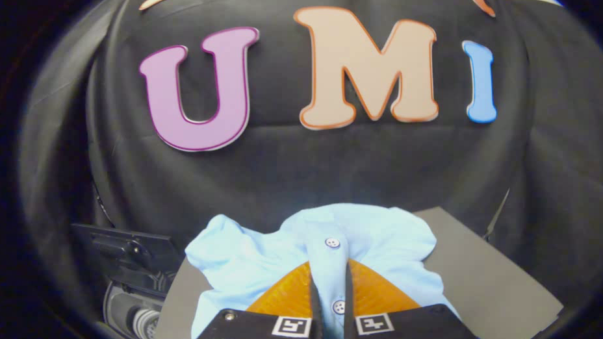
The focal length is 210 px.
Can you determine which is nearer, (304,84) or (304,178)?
(304,84)

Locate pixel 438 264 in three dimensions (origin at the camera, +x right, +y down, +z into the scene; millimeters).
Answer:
(140, 116, 168)

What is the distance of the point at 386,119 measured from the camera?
43.1cm

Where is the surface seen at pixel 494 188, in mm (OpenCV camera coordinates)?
(693, 74, 537)

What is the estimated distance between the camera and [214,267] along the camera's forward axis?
0.157m

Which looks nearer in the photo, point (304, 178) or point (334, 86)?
point (334, 86)

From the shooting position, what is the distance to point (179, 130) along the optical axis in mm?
435

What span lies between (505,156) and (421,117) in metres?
0.440

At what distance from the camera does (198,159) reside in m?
0.466

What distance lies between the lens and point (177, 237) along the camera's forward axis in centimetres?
54.7

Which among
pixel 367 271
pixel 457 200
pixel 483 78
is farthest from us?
pixel 457 200

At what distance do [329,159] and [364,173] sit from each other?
0.311ft

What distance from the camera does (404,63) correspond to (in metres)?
0.371

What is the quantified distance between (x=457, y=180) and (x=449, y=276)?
0.488 meters

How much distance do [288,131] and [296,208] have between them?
0.718ft

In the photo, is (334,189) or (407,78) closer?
(407,78)

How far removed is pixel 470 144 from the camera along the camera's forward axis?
1.519 ft

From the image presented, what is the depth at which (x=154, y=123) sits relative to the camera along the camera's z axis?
0.424 metres

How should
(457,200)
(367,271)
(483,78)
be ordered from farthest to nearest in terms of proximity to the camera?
(457,200), (483,78), (367,271)

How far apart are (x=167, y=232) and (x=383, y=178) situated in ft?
2.153

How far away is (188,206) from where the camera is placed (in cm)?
51.2

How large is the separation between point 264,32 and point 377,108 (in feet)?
1.012

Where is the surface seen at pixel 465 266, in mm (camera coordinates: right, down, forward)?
(168, 119, 151)
